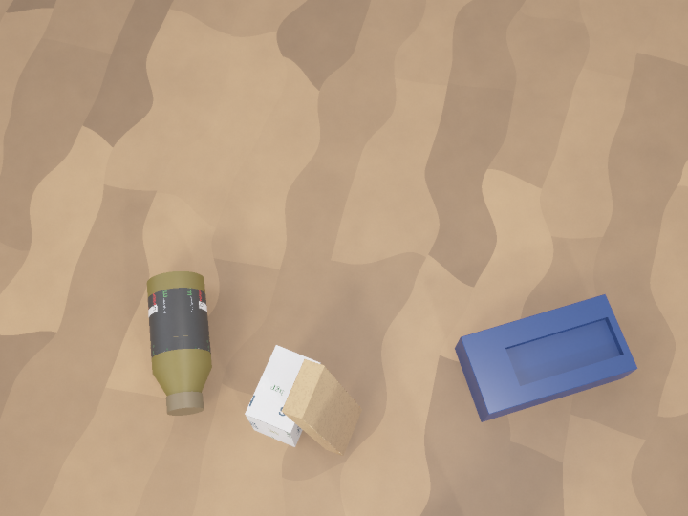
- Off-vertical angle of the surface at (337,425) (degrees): 18 deg
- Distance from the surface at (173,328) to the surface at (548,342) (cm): 31.4 centimetres
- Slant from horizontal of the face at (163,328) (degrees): 22 deg
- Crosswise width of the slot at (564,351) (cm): 3.4 centimetres
